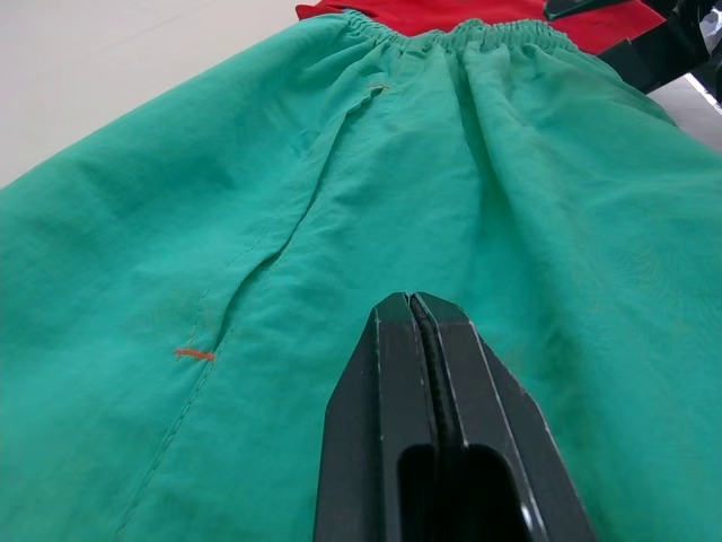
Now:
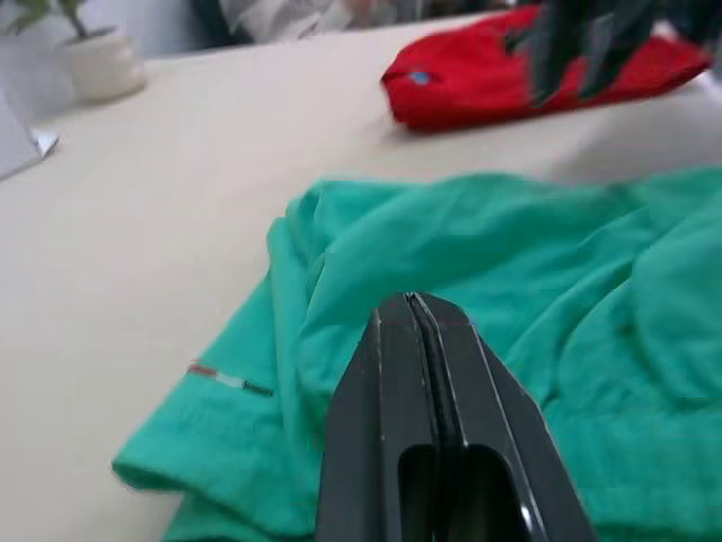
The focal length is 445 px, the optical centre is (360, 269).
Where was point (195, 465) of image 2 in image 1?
moved
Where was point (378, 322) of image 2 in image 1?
on the gripper
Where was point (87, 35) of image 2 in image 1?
out of view
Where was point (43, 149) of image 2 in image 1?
out of view
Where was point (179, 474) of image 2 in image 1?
moved
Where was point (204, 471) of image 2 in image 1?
moved
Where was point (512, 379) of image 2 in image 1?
on the gripper
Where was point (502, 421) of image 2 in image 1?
on the gripper
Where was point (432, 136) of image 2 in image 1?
hidden
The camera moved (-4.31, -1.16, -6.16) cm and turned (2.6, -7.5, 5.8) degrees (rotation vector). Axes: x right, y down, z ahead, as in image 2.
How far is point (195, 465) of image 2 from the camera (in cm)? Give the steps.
Same point in image 1: it moved, so can't triangulate
Estimated depth ~ 10.7 cm
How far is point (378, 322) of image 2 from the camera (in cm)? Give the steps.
Same point in image 1: it moves with the camera, so can't triangulate
Estimated depth ~ 7.6 cm
